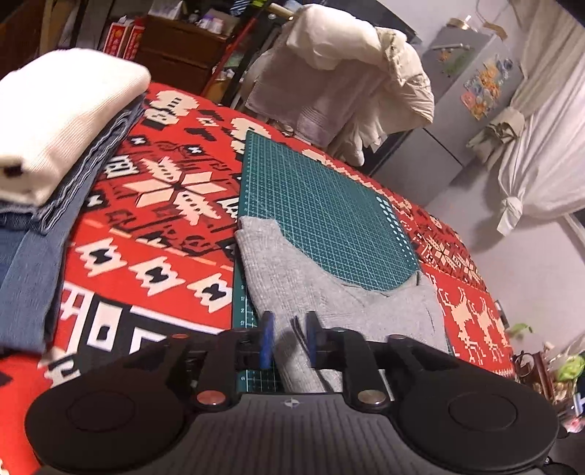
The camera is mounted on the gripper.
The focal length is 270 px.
[request] Is it the point at column 201, row 135 or the point at column 415, row 374 that's farther from the camera?
a: the point at column 415, row 374
b: the point at column 201, row 135
[reply] b: the point at column 201, row 135
[request] how far away is the point at column 494, row 85 from the camera in this shot
a: 3810 mm
b: 1919 mm
c: 7563 mm
d: 967 mm
[reply] d: 967 mm
[request] camera to the point at column 442, row 67 distance pls
a: 5368 mm
b: 1113 mm
c: 2444 mm
[reply] b: 1113 mm
[request] Please tell me the depth of the point at column 511, row 228 as seen from the camera.
a: 3041 mm
b: 1063 mm
c: 1798 mm
[reply] b: 1063 mm
[request] Which of the two, the point at column 261, row 206 or the point at column 410, row 139, is further from the camera?
a: the point at column 261, row 206
b: the point at column 410, row 139
[reply] b: the point at column 410, row 139
[request] Using depth, how far is the point at column 415, row 374 from the point at column 511, row 228?
a: 4810 mm
b: 835 mm
c: 1496 mm
d: 2683 mm
[reply] c: 1496 mm
